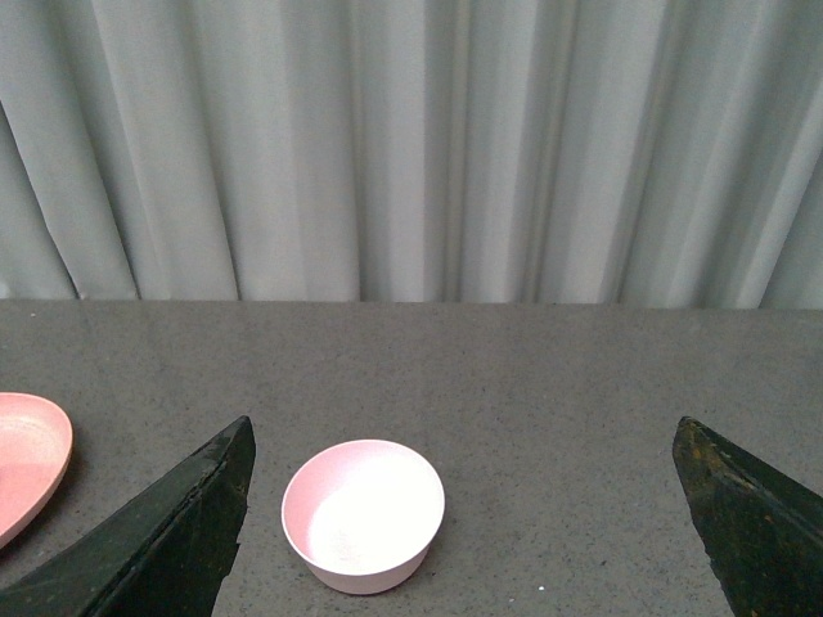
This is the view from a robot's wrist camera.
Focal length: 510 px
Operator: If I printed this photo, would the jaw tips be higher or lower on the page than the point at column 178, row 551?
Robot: Higher.
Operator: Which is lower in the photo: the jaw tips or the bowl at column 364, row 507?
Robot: The bowl at column 364, row 507.
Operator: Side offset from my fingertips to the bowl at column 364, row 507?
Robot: Left 4.9 cm.
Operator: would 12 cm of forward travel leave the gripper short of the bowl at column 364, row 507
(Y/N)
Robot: Y.
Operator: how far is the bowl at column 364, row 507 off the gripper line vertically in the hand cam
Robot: Down 28.8 cm.
